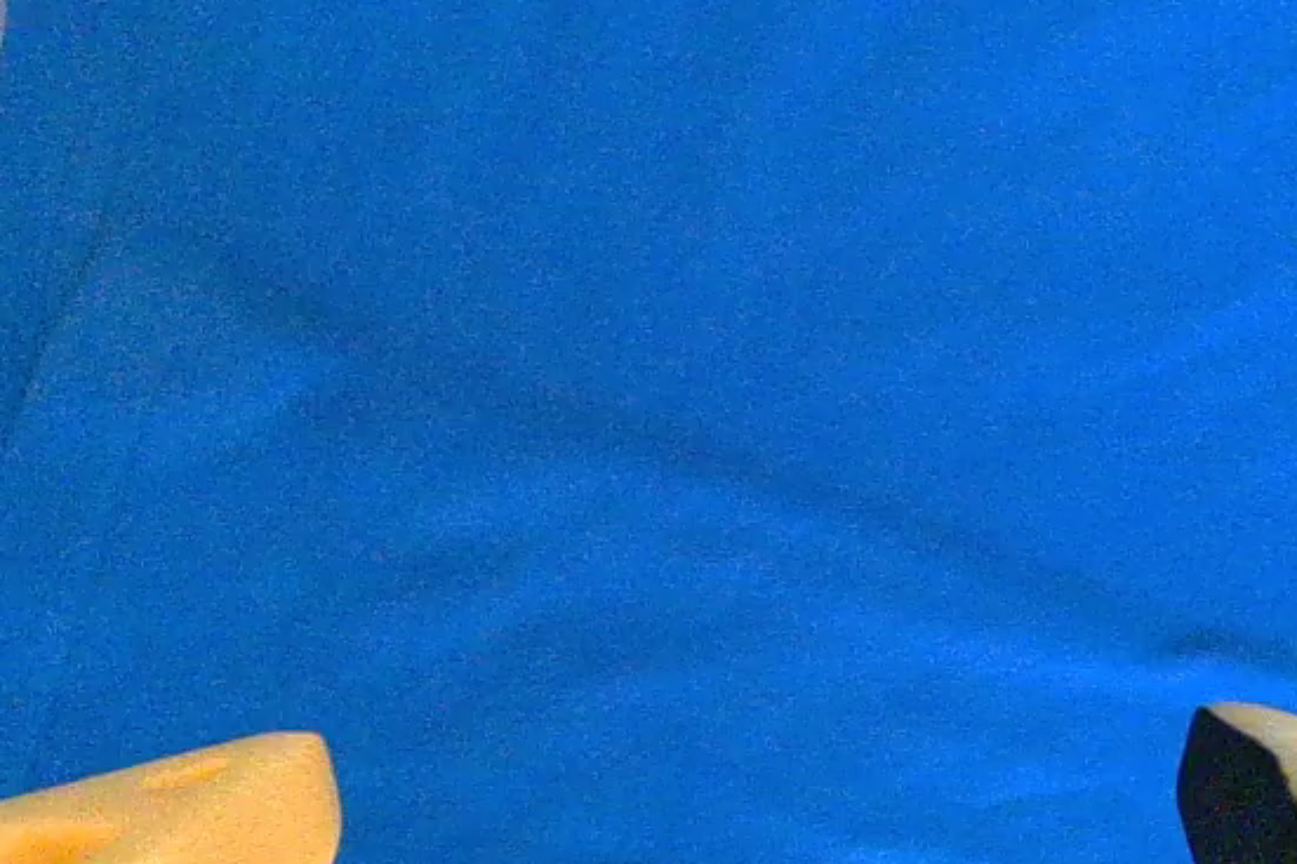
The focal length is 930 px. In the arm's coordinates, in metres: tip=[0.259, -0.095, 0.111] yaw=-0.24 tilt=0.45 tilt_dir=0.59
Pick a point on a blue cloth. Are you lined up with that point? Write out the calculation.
Blue cloth: at (719, 351)
Where the gripper would land: (606, 525)
Error right in the picture ≈ 0.024 m
Error up in the picture ≈ 0.035 m
Picture right, in the arm's axes = (cos(yaw), sin(yaw)) = (cos(-0.24), sin(-0.24)) = (0.971, -0.238)
Picture up, in the arm's axes = (-sin(yaw), cos(yaw)) = (0.238, 0.971)
Move = error right × picture right + error up × picture up = 0.024 × (0.971, -0.238) + 0.035 × (0.238, 0.971) = (0.032, 0.028) m
Target = tip + move = (0.259, -0.095) + (0.032, 0.028) = (0.291, -0.067) m
Length of the move = √(0.032² + 0.028²) = 0.043 m
Lined up (within 0.02 m)? 0.043 ≥ 0.02, so no
